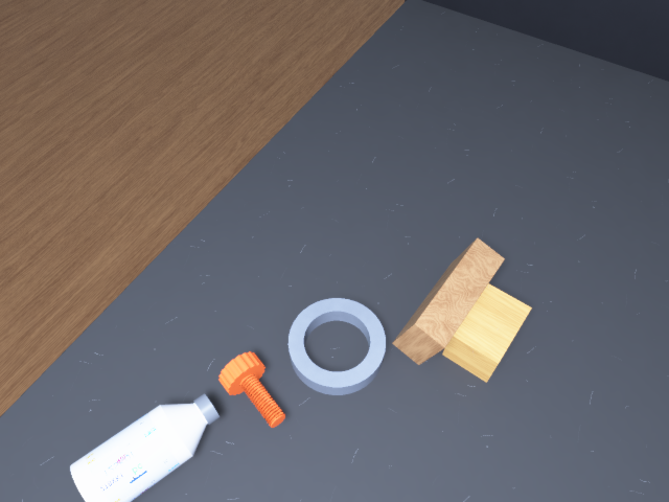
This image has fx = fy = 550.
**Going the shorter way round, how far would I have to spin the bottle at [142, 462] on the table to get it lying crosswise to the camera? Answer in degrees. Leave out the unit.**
38

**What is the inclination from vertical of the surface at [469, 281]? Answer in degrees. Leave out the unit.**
74

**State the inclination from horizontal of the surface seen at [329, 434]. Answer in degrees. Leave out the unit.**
0

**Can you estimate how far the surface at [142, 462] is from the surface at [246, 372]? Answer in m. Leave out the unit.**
0.130

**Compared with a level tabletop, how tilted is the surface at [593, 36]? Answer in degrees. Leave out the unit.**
90

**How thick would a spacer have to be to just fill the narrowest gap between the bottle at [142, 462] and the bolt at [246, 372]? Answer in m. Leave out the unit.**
0.021

